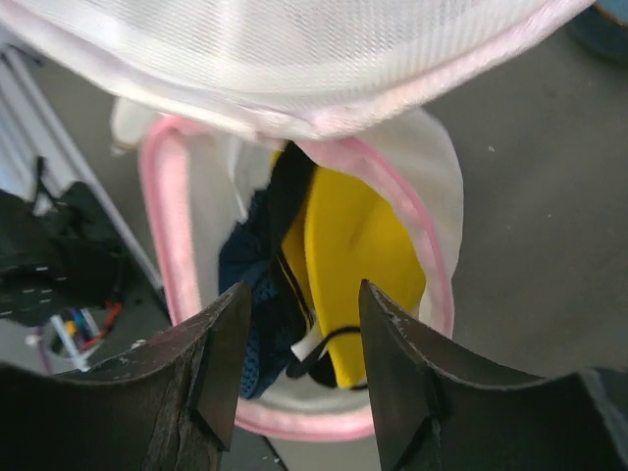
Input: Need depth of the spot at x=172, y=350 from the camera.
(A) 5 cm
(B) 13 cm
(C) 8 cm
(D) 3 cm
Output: C
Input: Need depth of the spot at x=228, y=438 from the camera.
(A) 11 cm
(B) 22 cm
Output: A
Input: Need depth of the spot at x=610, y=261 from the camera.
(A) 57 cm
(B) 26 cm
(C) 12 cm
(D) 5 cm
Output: B
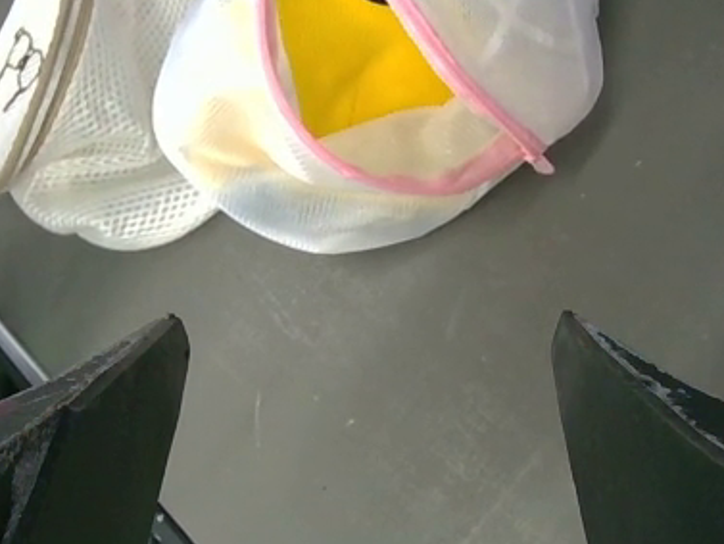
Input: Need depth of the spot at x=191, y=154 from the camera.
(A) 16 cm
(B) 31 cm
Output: B
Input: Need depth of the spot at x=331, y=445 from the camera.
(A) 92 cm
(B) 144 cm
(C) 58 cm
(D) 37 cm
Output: D
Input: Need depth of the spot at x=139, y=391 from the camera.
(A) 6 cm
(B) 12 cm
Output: B
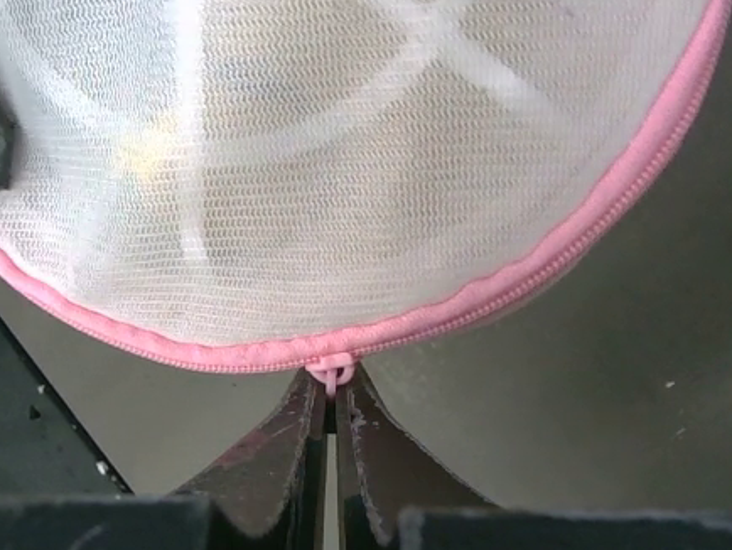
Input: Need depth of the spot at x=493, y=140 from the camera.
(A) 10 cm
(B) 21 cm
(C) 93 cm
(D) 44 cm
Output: A
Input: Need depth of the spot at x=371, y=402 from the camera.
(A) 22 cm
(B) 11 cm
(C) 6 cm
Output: B
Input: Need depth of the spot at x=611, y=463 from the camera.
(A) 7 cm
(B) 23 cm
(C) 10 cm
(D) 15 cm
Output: B
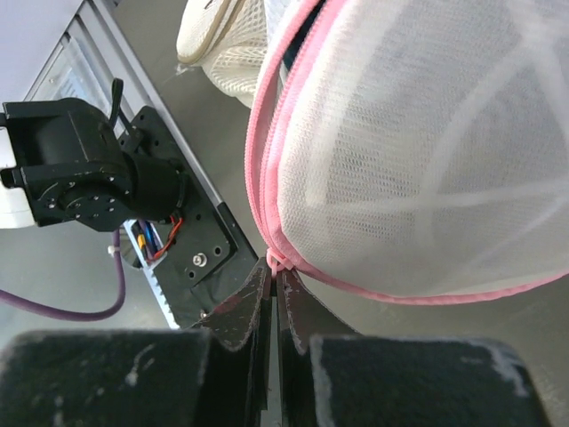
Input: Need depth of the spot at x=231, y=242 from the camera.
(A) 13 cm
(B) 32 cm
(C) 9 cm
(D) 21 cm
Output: B
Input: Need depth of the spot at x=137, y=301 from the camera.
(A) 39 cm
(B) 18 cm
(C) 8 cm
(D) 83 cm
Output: A
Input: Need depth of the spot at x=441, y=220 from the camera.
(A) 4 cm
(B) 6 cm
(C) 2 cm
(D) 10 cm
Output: D
